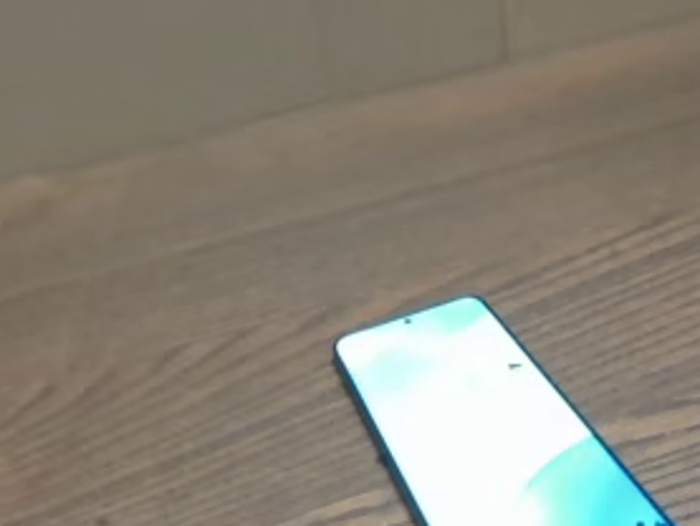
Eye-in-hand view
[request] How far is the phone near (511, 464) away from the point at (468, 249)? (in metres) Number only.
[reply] 0.155
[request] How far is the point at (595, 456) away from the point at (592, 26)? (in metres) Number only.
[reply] 0.460
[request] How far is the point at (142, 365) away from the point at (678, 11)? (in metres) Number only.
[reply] 0.539
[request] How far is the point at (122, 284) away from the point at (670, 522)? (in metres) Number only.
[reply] 0.298
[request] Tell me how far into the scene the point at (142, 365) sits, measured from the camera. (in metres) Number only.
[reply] 0.391
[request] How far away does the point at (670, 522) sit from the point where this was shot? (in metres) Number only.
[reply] 0.278
